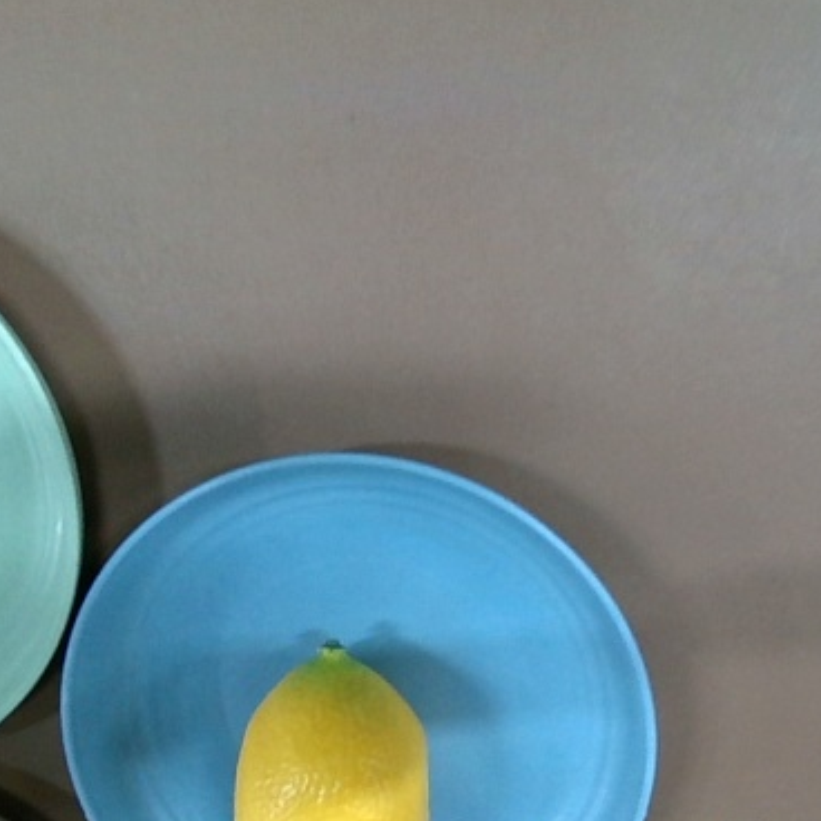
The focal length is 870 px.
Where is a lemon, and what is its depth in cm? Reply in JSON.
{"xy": [333, 790], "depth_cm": 25.3}
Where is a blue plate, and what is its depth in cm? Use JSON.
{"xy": [545, 657], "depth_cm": 29.0}
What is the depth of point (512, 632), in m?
0.29
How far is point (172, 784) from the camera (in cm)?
30.6
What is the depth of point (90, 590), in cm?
27.5
